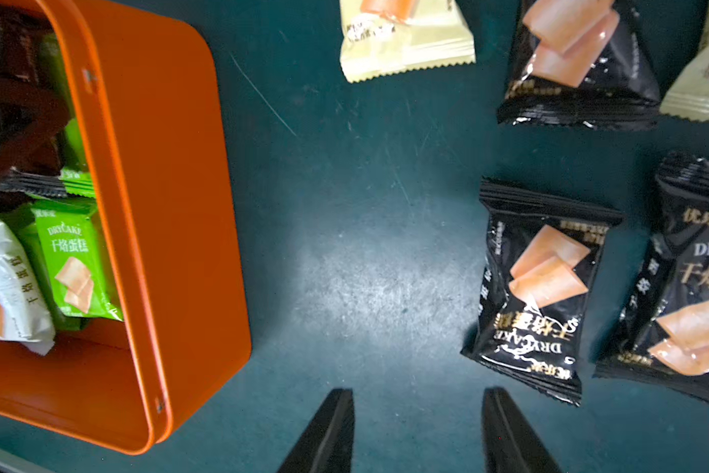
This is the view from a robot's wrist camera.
Operator: If the camera pans left, will the green pack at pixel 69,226 drift toward the middle of the frame?
Robot: yes
Operator: An arm moving in from the image's right side grabs the first object it reaches horizontally. Which is it, the black cookie packet at pixel 583,80 or the green pack?
Robot: the black cookie packet
Operator: If the gripper traveled in a straight line from the camera to each object, which trip would be longer, the black cookie packet at pixel 583,80 or the green pack?
Robot: the green pack
Operator: If a cord tied at the lens exactly reached the green pack, would it be too short for the black cookie packet at pixel 583,80?
Robot: no
Operator: If a robot asked for the rightmost of the pale yellow packet at pixel 404,25 and the black cookie packet at pixel 583,80 picked the pale yellow packet at pixel 404,25, did it make a mistake?
Robot: yes
Operator: Cropping in from just one edge, from which edge, top or bottom, would the green pack survive longer than the black cookie packet at pixel 583,80?
Robot: top
